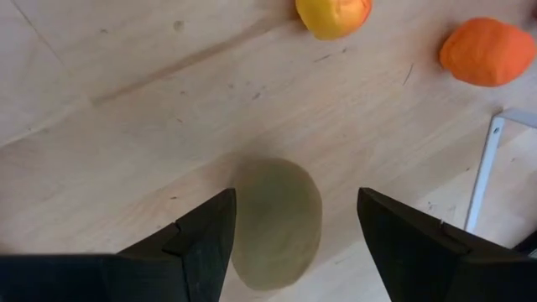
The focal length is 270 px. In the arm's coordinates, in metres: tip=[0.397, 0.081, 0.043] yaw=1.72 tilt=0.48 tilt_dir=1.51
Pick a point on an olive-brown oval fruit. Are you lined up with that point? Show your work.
Olive-brown oval fruit: at (277, 221)
Where the gripper would land: (251, 154)
Gap right in the image ≈ 0.000 m
Gap up in the image ≈ -0.023 m
Image right, in the arm's axes = (cos(yaw), sin(yaw)) = (cos(1.72), sin(1.72)) = (-0.149, 0.989)
Image up, in the arm's axes = (-sin(yaw), cos(yaw)) = (-0.989, -0.149)
Move = gap right × image right + gap up × image up = 0.000 × (-0.149, 0.989) + (-0.023) × (-0.989, -0.149) = (0.023, 0.003) m
New position = tip + move = (0.397, 0.081) + (0.023, 0.003) = (0.420, 0.084) m
Distance to move = √(0.023² + 0.003²) = 0.023 m
Lined up (within 0.02 m)? 0.023 ≥ 0.02, so no
